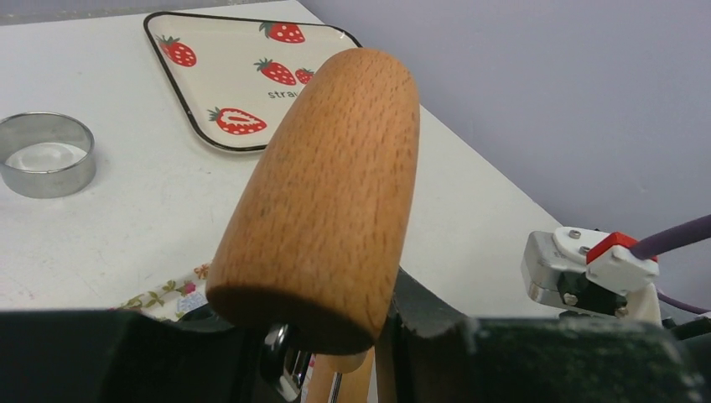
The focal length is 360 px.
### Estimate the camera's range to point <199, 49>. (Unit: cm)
Roughly 49.5 cm.

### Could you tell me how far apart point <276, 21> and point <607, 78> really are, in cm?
51.7 cm or so.

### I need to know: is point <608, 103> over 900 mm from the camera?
nope

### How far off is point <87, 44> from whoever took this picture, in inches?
It's roughly 16.8 in from the lens.

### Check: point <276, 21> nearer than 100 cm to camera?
yep

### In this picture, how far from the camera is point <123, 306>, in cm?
About 28.0 cm.

